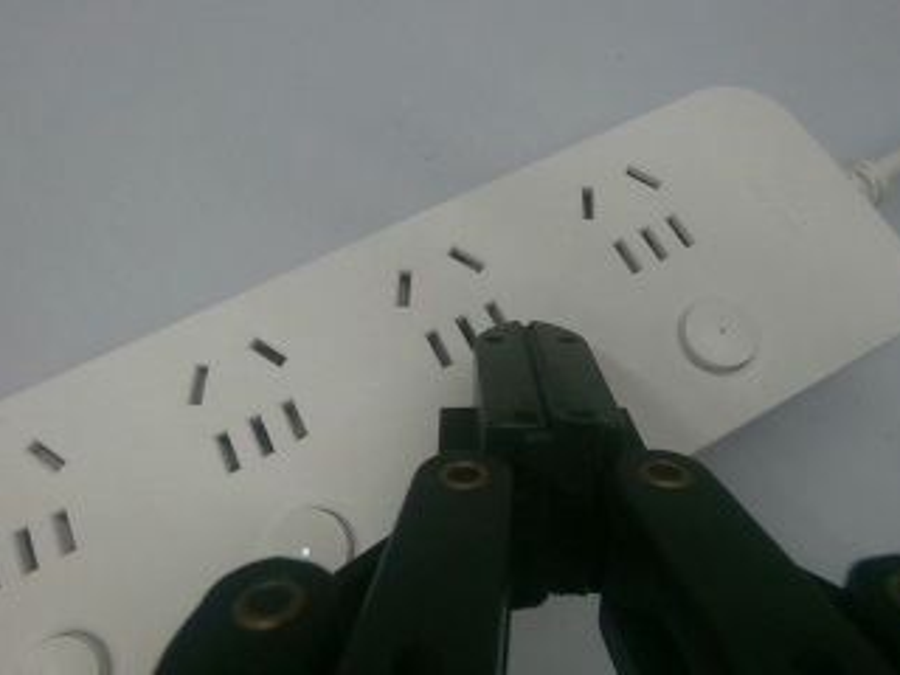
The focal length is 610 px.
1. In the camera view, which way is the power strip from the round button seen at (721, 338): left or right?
left
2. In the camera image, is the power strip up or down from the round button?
down
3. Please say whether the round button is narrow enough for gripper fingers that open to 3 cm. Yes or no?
yes
